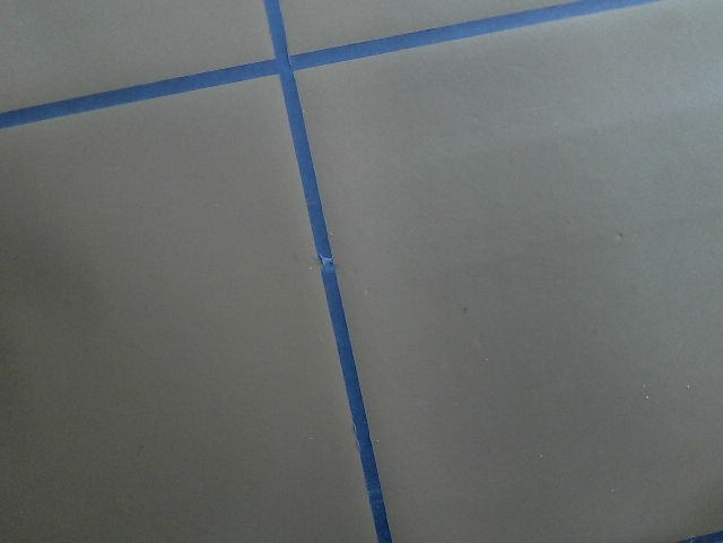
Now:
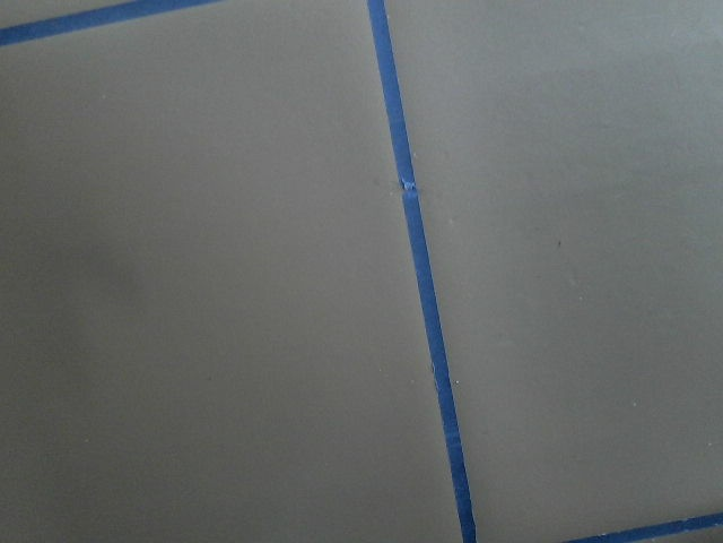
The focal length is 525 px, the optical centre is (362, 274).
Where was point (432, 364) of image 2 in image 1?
[353, 425]
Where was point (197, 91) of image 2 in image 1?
[128, 178]
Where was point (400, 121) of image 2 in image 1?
[316, 203]
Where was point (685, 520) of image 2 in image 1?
out of view
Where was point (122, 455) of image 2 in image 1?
[56, 524]
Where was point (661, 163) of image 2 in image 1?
[552, 236]
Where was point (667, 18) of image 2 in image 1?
[549, 110]
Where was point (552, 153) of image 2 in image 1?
[455, 229]
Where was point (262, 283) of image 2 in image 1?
[191, 353]
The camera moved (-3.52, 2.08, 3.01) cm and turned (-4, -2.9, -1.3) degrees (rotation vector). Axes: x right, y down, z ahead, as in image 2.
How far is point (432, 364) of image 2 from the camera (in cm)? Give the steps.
In image 1: (353, 425)
Lens distortion: small
Corrected for the turn = (353, 425) rotated by (4, 2.9, 1.3) degrees = (377, 386)
Shift in x = 377 - 432 = -55 px
Pixels from centre = 377 - 362 = 15 px
Depth = (focal length · move right - pixels from centre · move ahead) / shift = (525 · (-3.52) - 15 · 3.01) / (-55) = (-1848 - 45.15) / (-55) = -1893.15 / (-55) = 34.4 cm
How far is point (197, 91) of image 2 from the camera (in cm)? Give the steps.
In image 1: (128, 178)
Lens distortion: small
Corrected for the turn = (128, 178) rotated by (4, 2.9, 1.3) degrees = (158, 137)
Shift in y = 137 - 91 = 46 px
Pixels from centre = 137 - 274 = -137 px
Depth = (focal length · move down - pixels from centre · move ahead) / shift = (525 · 2.08 - (-137) · 3.01) / 46 = (1092 - (-412.37)) / 46 = 1504.37 / 46 = 32.7 cm
